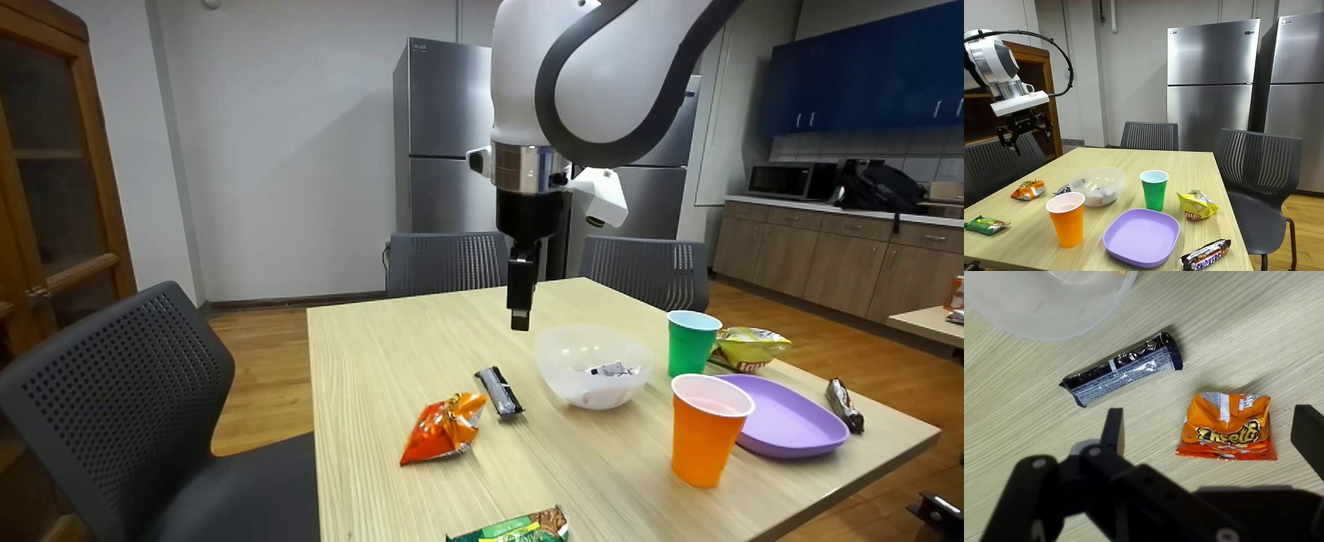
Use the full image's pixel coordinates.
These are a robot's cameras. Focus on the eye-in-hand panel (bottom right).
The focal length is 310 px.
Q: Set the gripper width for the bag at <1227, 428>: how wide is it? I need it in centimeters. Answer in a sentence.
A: The bag at <1227, 428> has a width of 9.3cm.
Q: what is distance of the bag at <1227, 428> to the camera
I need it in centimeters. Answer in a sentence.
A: The camera is separated from the bag at <1227, 428> by 33.7cm.
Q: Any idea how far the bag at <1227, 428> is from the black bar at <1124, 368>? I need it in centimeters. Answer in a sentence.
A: The estimated distance from the black bar at <1124, 368> to the bag at <1227, 428> is 13.3cm.
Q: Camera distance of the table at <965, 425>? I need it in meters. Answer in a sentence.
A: The distance between the lens and the table at <965, 425> is 0.476m.
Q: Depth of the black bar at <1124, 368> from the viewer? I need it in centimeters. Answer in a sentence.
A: The black bar at <1124, 368> appears at a camera distance of 36.3cm.
